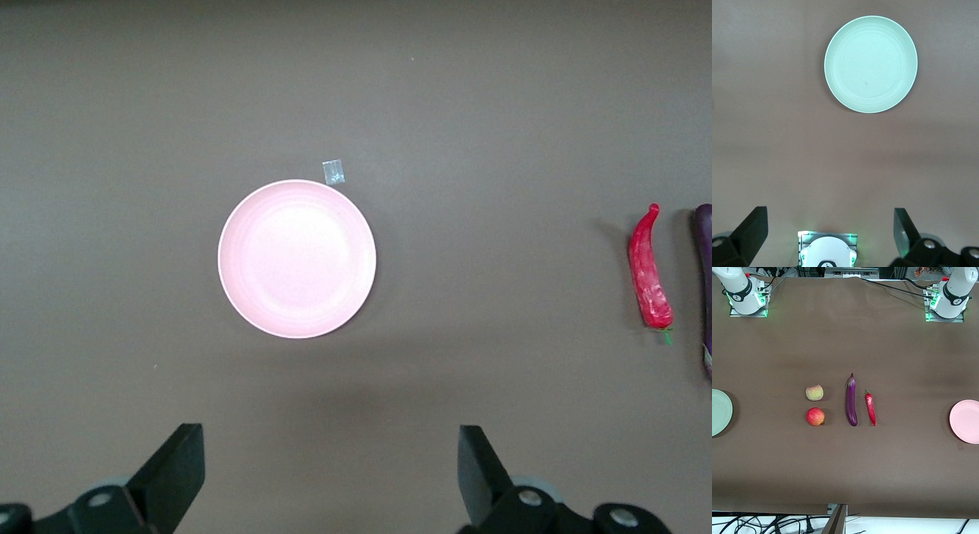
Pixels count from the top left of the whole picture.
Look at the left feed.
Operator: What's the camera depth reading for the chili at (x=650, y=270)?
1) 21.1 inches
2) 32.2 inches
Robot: 1
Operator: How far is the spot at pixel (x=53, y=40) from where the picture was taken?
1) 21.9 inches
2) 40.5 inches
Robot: 1
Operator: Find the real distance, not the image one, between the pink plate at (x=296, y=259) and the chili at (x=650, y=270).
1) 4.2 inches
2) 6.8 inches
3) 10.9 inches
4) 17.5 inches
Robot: 4
